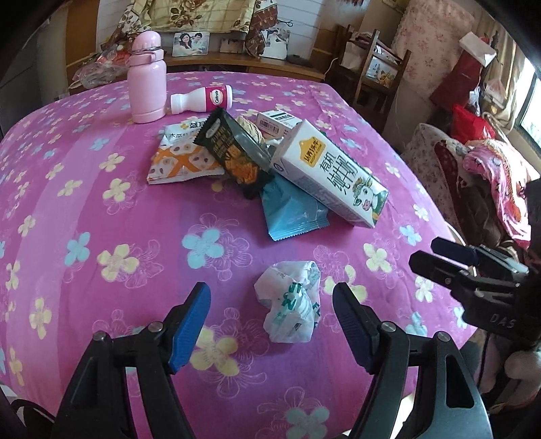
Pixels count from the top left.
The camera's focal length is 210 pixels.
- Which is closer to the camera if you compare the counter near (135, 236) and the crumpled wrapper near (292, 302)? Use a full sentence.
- Measured from the camera, the closer of the counter near (135, 236) and the crumpled wrapper near (292, 302) is the crumpled wrapper.
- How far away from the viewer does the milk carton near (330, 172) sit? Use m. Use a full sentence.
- The photo places the milk carton near (330, 172) at a depth of 0.171 m.
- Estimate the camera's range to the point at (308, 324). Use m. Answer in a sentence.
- The distance between the camera and the point at (308, 324) comes out to 0.125 m.
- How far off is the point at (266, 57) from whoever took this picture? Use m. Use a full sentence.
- Along the camera's viewing axis, the point at (266, 57) is 1.161 m out.
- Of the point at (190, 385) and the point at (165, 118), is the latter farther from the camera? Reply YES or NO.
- YES.
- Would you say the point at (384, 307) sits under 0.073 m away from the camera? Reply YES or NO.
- NO.
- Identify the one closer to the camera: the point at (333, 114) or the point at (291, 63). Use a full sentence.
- Looking at the point at (333, 114) and the point at (291, 63), the camera sits closer to the point at (333, 114).
